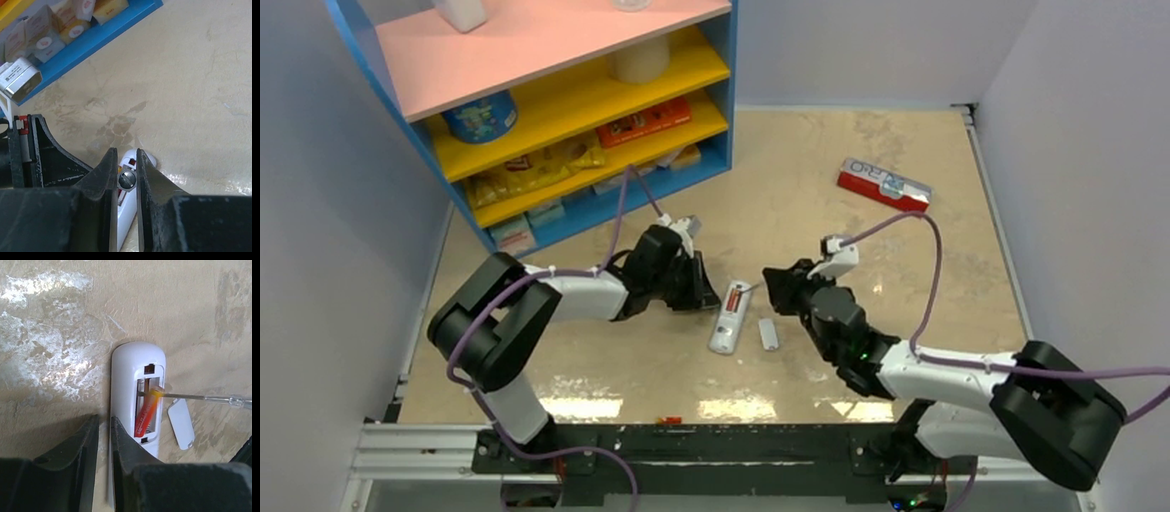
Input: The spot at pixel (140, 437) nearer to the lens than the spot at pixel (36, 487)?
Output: No
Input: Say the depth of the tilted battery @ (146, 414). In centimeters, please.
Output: 15.1 centimeters
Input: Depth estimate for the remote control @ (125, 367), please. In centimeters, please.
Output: 13.9 centimeters
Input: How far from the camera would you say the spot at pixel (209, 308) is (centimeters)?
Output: 21.5 centimeters
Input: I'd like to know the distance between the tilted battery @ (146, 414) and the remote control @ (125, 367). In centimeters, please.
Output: 3.8 centimeters
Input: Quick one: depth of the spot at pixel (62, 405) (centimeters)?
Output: 13.1 centimeters
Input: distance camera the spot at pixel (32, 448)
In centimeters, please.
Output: 12.4 centimeters
